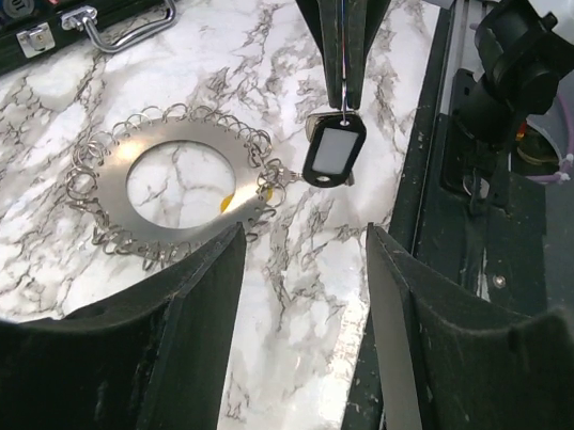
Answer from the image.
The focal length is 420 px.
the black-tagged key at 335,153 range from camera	7.1 inches
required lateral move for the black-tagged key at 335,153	right
